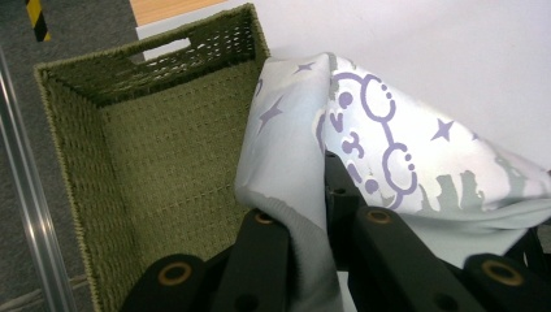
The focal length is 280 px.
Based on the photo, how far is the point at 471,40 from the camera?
0.466 m

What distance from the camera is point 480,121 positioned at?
45.1cm

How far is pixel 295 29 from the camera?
0.453 metres

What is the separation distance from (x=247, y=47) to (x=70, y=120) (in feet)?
0.821

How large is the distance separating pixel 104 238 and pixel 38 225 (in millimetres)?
1073

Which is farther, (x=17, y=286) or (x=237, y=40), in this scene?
(x=17, y=286)

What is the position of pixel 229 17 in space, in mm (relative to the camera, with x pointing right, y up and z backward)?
(-55, 166, -336)

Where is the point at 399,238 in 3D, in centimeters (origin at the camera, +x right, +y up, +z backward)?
(2.8, -1.9, -6.4)

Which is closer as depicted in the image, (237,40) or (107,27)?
(237,40)

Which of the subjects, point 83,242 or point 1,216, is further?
point 1,216

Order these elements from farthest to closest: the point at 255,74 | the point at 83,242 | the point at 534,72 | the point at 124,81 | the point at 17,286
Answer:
the point at 17,286 > the point at 534,72 > the point at 255,74 > the point at 124,81 > the point at 83,242

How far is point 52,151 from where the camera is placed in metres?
1.120

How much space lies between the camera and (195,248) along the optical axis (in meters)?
0.404

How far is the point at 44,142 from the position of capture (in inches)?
44.19

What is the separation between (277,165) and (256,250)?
29 mm

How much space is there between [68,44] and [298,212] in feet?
4.581

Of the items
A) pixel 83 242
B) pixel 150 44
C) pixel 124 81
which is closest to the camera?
pixel 83 242

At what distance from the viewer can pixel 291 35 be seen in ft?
1.483

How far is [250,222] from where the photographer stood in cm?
7.3

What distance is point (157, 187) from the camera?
1.349ft

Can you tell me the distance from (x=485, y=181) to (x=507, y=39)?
0.460 meters

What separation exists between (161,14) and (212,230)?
1.154 ft

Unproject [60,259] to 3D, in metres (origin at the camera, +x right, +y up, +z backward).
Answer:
(-0.833, -0.399, -1.083)
